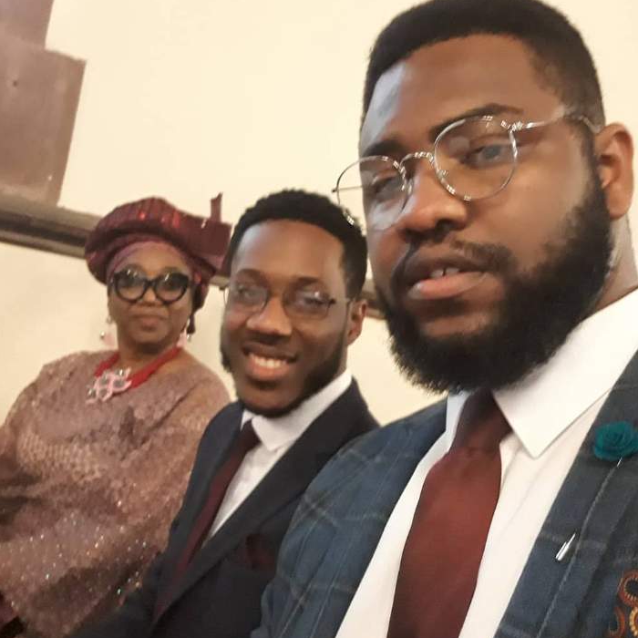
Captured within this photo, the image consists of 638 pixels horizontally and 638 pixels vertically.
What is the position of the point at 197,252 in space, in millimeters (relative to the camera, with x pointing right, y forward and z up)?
(-238, 1383, 131)

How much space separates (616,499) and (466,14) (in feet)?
1.53

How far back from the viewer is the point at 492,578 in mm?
513

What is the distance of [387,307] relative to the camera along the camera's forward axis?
0.68 m

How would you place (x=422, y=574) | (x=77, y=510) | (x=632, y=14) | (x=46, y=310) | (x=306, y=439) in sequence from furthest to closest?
(x=632, y=14)
(x=46, y=310)
(x=77, y=510)
(x=306, y=439)
(x=422, y=574)

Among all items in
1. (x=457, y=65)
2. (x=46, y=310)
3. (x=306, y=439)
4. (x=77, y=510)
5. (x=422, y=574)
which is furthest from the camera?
(x=46, y=310)

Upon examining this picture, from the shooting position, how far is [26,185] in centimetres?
167

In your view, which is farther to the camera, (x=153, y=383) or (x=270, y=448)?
(x=153, y=383)

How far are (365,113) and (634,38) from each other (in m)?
1.65

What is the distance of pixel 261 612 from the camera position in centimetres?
82

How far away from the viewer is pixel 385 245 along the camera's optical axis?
67cm

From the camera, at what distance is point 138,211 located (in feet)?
4.48

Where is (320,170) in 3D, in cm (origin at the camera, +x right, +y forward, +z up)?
(0, 193, 40)

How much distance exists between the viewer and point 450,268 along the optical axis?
598mm

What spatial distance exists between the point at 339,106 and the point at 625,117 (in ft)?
2.74

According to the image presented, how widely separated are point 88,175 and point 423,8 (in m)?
1.18

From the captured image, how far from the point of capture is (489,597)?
0.51 metres

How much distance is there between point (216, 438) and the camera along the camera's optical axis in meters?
1.13

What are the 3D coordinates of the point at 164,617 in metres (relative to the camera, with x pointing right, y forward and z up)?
(-0.19, 0.88, -0.38)

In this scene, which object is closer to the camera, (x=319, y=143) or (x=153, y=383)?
(x=153, y=383)

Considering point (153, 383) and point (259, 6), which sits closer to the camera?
point (153, 383)

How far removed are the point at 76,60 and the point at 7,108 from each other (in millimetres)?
203

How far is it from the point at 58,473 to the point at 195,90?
1.05 m
